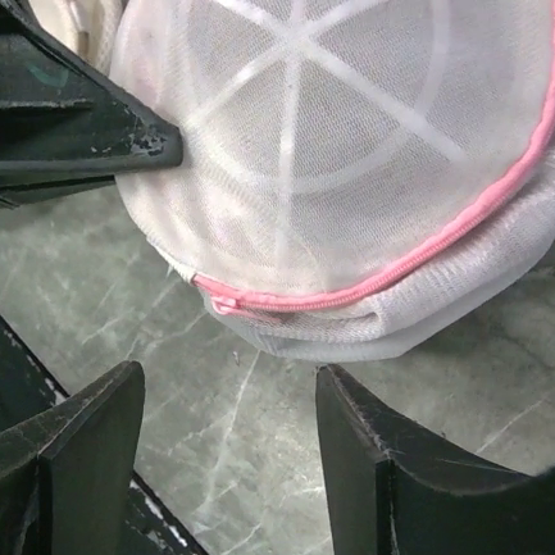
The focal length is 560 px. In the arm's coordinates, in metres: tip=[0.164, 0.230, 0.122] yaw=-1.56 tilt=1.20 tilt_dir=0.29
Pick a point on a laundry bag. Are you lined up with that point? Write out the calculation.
Laundry bag: pixel (390, 121)
Where the gripper would land if it went straight down: (389, 400)
Error right in the picture ≈ 0.040 m
Error up in the picture ≈ 0.077 m
Picture right, in the arm's axes = (cos(yaw), sin(yaw)) = (cos(-1.56), sin(-1.56)) = (0.011, -1.000)
Picture up, in the arm's axes = (-sin(yaw), cos(yaw)) = (1.000, 0.011)
Move = error right × picture right + error up × picture up = 0.040 × (0.011, -1.000) + 0.077 × (1.000, 0.011) = (0.077, -0.039) m
Target = tip + move = (0.164, 0.230) + (0.077, -0.039) = (0.241, 0.191) m
Distance to move = √(0.077² + (-0.039)²) = 0.086 m
Lined up (within 0.02 m)? 0.086 ≥ 0.02, so no
